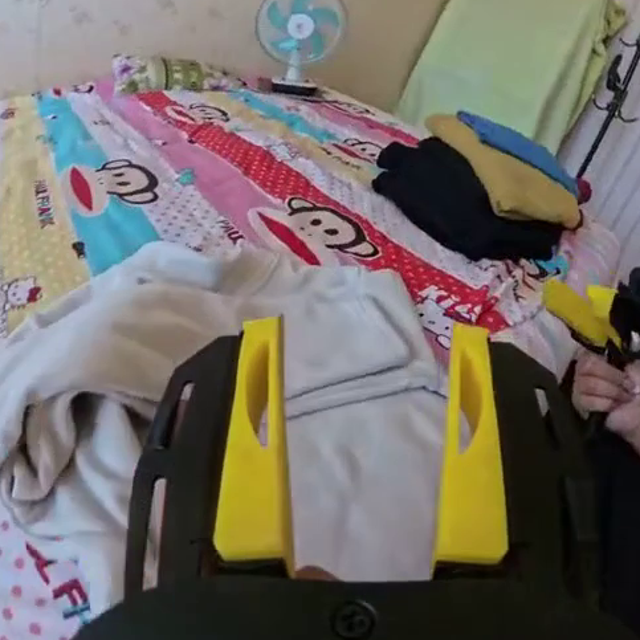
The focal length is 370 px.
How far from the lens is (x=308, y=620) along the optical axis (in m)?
0.045

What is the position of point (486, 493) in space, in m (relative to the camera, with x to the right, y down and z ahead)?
(0.033, 0.036, 0.066)

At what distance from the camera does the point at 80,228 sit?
20.76 inches

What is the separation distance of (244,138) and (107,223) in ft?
1.839

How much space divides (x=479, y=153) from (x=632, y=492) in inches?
28.48

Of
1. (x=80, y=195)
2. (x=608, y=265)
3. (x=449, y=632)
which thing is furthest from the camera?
(x=608, y=265)

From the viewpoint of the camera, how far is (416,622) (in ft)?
0.141

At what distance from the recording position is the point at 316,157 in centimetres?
99.2

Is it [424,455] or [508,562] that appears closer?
[508,562]

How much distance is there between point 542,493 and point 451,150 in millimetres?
903

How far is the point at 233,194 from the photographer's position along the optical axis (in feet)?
2.398

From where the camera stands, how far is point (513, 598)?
4.3cm

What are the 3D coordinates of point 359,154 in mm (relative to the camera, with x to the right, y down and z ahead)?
(115, -522, 1109)

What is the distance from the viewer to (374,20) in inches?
73.51

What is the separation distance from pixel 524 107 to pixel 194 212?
231.6 cm

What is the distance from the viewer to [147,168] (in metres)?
0.734

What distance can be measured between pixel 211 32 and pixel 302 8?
17.32 inches

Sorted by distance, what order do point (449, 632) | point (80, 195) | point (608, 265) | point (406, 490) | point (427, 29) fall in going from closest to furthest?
point (449, 632) < point (406, 490) < point (80, 195) < point (608, 265) < point (427, 29)

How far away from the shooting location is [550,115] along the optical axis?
193.1 centimetres

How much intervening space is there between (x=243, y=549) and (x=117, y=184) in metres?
0.767

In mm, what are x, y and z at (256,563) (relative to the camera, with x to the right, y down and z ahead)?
(-13, 46, 62)

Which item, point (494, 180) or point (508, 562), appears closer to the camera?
point (508, 562)

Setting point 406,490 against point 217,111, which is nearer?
point 406,490
